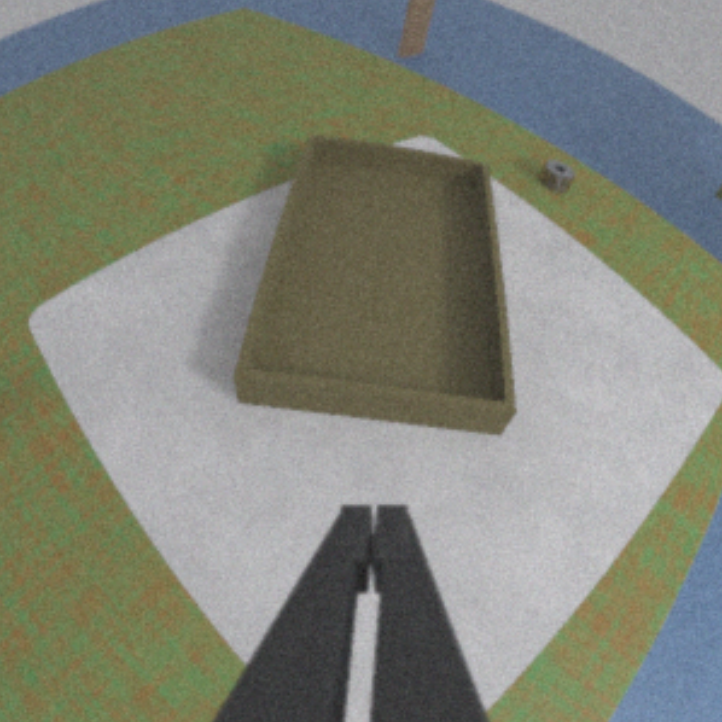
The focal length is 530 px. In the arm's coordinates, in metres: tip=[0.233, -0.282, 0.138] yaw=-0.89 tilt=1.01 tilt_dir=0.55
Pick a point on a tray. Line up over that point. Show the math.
Tray: pixel (382, 293)
Spot straight below the gripper: (339, 614)
Error right in the picture ≈ 0.016 m
Error up in the picture ≈ 0.210 m
Picture right, in the arm's axes = (cos(yaw), sin(yaw)) = (cos(-0.89), sin(-0.89)) = (0.629, -0.777)
Picture up, in the arm's axes = (-sin(yaw), cos(yaw)) = (0.777, 0.629)
Move = error right * picture right + error up * picture up = 0.016 * (0.629, -0.777) + 0.210 * (0.777, 0.629) = (0.173, 0.120) m
New position = tip + move = (0.233, -0.282) + (0.173, 0.120) = (0.406, -0.162) m
Length of the move = sqrt(0.173^2 + 0.120^2) = 0.211 m
Already lined up (within 0.02 m)? 0.211 >= 0.02, so no
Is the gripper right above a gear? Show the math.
Gear: pixel (556, 177)
Spot straight below the gripper: (339, 614)
Error right in the picture ≈ 0.173 m
Error up in the picture ≈ 0.386 m
Picture right, in the arm's axes = (cos(yaw), sin(yaw)) = (cos(-0.89), sin(-0.89)) = (0.629, -0.777)
Picture up, in the arm's axes = (-sin(yaw), cos(yaw)) = (0.777, 0.629)
Move = error right * picture right + error up * picture up = 0.173 * (0.629, -0.777) + 0.386 * (0.777, 0.629) = (0.409, 0.108) m
New position = tip + move = (0.233, -0.282) + (0.409, 0.108) = (0.642, -0.174) m
Length of the move = sqrt(0.409^2 + 0.108^2) = 0.423 m
Lined up (within 0.02 m)? 0.423 >= 0.02, so no
